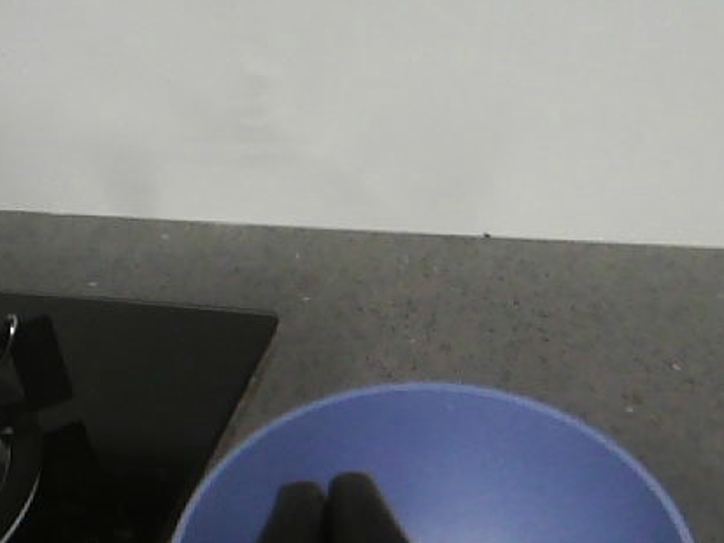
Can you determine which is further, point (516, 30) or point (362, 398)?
point (516, 30)

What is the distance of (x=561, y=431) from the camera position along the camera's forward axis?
28.8cm

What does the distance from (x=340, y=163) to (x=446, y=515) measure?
0.274 meters

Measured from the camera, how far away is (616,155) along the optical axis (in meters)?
0.502

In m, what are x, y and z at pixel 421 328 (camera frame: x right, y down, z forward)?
(0.032, 0.030, 0.456)

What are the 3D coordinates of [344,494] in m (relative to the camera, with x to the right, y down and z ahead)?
(-0.002, 0.028, 0.105)

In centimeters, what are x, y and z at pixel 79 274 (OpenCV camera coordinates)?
(-17.4, 0.2, 52.3)

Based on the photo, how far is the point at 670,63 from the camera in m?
0.469

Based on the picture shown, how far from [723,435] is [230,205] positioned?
32.9 cm

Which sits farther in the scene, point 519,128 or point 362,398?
point 519,128

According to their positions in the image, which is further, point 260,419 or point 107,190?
point 107,190

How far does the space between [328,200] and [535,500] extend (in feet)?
0.962

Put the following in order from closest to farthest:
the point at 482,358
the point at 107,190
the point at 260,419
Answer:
the point at 260,419 → the point at 482,358 → the point at 107,190

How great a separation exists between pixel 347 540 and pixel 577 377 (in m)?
0.342

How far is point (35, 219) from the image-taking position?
589mm

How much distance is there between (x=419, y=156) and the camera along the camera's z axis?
52.3 cm

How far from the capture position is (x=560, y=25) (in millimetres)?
469

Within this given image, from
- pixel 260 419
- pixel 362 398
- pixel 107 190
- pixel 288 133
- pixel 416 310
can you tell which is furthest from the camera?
pixel 107 190

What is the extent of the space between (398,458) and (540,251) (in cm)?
23.4

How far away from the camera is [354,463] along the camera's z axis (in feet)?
1.016

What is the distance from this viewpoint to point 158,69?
1.712ft

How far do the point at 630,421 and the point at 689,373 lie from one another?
1.85 inches

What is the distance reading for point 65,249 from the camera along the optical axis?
0.550 m
